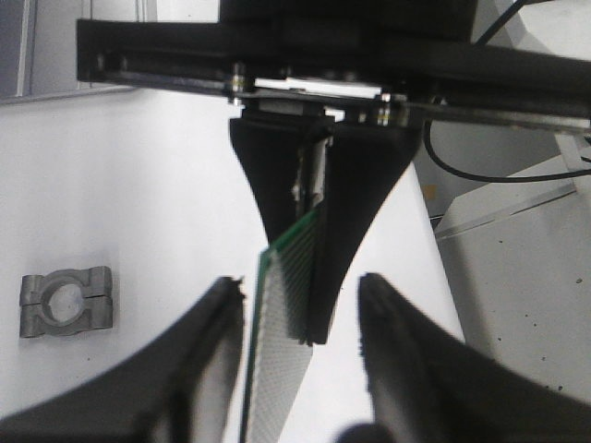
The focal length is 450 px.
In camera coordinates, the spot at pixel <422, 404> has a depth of 0.074 m.
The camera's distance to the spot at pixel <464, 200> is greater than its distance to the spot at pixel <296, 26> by 0.747 m.
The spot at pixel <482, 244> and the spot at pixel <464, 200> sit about 0.144 m from each other.
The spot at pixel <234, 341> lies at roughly 0.104 m from the camera.
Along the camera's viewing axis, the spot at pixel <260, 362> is 0.099 m out.
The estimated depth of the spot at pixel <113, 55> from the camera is 0.131 m.
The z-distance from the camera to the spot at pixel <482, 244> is 0.724 m.
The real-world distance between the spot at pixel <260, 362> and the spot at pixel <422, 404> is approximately 0.038 m.
